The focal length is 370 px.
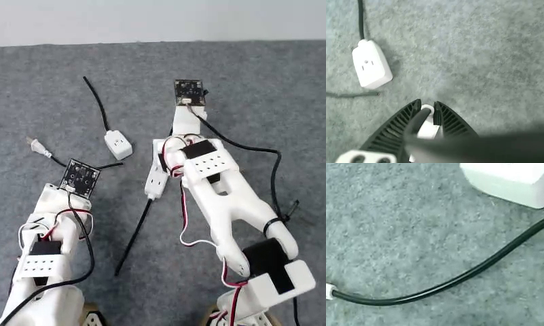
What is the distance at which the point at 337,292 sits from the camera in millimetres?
196

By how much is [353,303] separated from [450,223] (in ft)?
0.223

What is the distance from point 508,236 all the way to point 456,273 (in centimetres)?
3.1

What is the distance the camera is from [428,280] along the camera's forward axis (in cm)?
18.5

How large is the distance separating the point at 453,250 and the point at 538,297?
0.049m

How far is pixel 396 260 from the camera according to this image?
199mm

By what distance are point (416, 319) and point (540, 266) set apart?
63 millimetres

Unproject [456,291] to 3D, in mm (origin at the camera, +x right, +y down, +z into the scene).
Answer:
(10, 23, 176)

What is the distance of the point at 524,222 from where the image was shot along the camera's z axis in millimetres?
180

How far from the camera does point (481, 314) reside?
0.546 feet

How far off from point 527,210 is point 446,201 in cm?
4.5

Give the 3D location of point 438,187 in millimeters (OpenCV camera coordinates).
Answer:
(2, -32, 210)

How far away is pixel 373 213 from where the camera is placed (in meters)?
0.220

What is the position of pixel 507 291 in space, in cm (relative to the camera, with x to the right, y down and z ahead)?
(3.3, 2.2, 16.7)

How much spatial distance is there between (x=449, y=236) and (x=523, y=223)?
3.8 cm

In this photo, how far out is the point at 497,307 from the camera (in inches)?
6.51

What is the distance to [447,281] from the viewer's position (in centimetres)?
17.7

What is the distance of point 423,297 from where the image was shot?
178 millimetres
